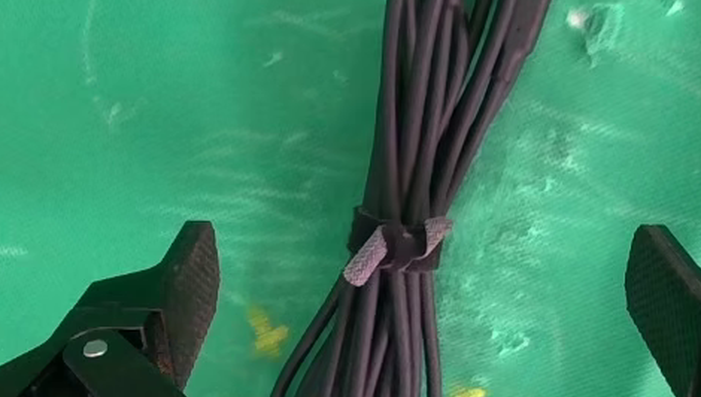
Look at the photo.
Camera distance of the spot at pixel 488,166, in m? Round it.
0.19 metres.

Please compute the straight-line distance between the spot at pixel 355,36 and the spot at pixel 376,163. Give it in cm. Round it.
4 centimetres.

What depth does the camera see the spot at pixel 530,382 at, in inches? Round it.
8 inches.

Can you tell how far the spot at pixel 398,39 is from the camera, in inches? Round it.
6 inches.

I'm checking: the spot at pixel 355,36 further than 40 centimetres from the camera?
No.

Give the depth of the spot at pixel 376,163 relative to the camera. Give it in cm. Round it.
17 centimetres.

